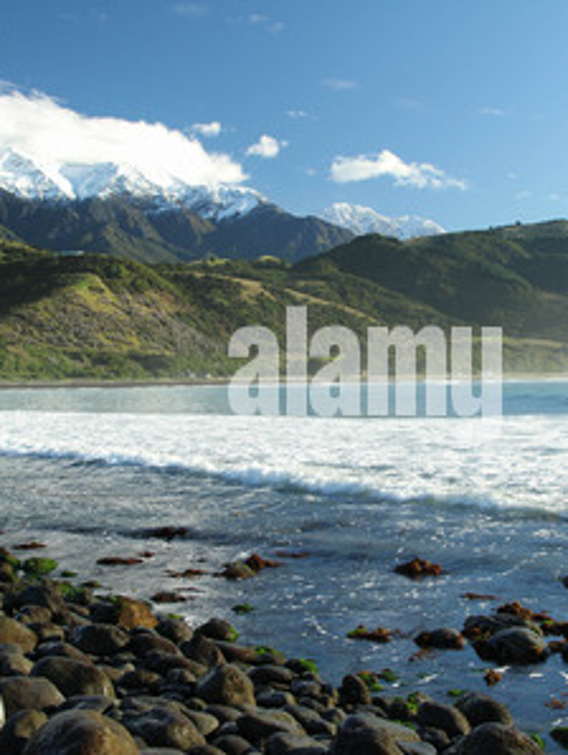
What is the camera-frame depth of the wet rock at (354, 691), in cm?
714.8
